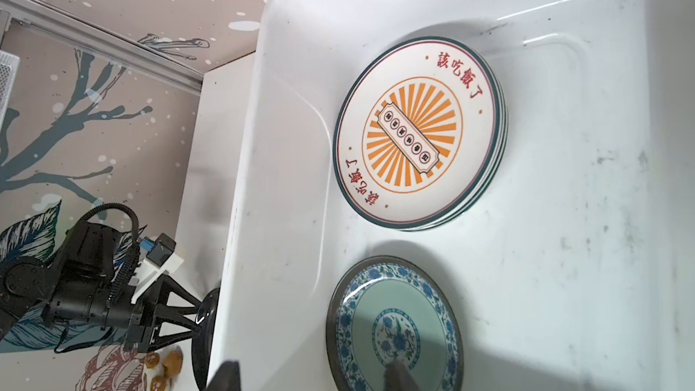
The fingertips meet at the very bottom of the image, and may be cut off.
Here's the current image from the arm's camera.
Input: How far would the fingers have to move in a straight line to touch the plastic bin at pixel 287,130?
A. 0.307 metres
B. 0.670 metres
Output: A
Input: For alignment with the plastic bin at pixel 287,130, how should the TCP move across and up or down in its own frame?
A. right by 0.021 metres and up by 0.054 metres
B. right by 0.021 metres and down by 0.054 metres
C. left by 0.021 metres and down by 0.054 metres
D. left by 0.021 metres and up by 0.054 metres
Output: C
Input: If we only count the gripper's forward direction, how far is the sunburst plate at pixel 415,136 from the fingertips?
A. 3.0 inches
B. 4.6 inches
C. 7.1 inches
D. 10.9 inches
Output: D
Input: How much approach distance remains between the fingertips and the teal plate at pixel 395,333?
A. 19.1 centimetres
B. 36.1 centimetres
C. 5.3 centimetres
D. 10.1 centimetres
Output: A
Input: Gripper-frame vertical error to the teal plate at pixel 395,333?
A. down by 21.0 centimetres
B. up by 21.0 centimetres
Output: A
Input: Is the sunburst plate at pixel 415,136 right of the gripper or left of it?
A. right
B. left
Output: A
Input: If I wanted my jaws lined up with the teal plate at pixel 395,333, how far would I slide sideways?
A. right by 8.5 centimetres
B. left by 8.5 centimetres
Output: A
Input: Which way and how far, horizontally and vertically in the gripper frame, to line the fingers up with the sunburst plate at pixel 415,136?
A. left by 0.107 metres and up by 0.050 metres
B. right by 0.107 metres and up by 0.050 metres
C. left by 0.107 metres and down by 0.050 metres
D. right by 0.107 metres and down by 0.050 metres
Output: D
